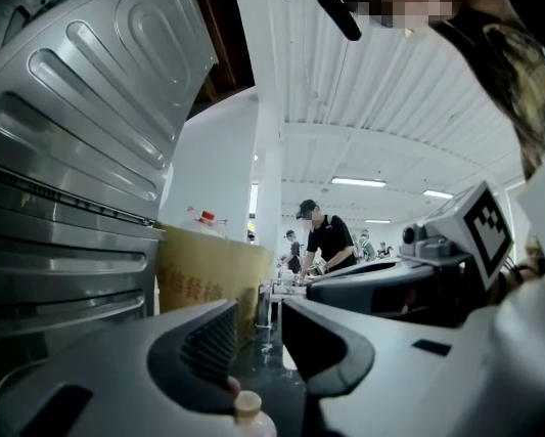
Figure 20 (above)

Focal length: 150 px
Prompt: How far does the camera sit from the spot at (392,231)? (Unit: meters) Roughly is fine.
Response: 4.09 m

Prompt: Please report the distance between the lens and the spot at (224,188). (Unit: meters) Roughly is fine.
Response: 1.18 m

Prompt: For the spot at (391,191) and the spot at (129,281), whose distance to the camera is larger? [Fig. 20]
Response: the spot at (391,191)

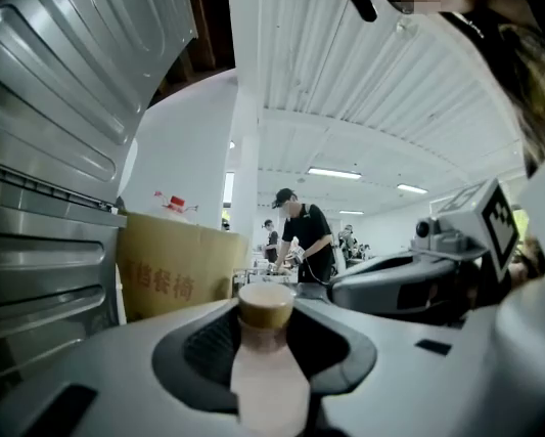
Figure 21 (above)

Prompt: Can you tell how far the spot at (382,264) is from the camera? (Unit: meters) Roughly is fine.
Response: 0.13 m

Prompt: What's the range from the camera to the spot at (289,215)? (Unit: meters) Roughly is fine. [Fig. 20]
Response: 4.00 m

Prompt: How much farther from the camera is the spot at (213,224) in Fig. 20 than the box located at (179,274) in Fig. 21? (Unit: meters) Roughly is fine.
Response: 0.25 m

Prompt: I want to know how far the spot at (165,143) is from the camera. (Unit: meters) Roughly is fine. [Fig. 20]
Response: 0.35 m

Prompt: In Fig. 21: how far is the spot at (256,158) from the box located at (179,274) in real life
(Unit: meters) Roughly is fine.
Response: 1.93 m

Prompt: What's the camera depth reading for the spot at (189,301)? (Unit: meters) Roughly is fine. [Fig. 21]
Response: 0.45 m

